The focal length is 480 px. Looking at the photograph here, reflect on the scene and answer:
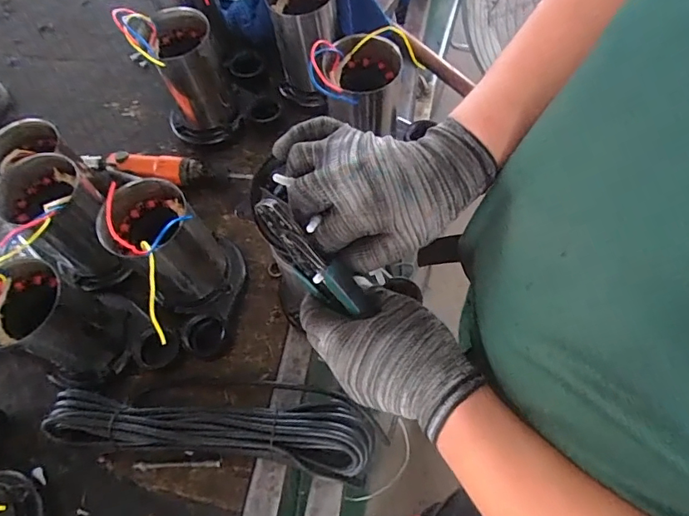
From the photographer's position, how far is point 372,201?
34.2 cm

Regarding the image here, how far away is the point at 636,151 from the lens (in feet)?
0.816

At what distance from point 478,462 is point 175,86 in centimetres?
66.4

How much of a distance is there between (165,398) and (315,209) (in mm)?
353

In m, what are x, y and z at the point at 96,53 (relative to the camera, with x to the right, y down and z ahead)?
(-0.441, -0.363, 0.859)

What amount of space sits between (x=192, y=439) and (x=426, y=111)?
0.739m

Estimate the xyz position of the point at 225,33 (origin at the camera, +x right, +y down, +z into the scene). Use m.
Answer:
(-0.185, -0.347, 0.749)

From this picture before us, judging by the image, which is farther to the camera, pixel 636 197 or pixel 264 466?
pixel 264 466

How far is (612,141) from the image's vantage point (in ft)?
0.874

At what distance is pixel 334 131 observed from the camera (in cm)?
37.6

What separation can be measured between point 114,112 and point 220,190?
0.254 metres

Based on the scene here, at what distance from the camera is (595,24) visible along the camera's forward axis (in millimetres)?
341

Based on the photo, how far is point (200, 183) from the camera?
0.699m

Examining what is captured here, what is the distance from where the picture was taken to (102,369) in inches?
22.36

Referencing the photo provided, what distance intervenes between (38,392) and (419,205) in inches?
21.63

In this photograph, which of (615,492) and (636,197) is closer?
(636,197)

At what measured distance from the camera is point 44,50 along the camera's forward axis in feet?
2.844

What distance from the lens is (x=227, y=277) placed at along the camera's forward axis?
60.6 centimetres

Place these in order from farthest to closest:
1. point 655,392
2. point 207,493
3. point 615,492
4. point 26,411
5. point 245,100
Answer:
1. point 245,100
2. point 26,411
3. point 207,493
4. point 615,492
5. point 655,392

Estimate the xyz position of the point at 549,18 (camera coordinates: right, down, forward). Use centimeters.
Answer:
(15.2, -17.7, 35.9)

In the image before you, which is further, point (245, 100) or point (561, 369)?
point (245, 100)

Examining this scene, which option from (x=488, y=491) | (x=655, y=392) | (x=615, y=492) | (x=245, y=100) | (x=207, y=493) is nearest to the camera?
(x=655, y=392)

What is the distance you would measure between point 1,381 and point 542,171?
659 mm
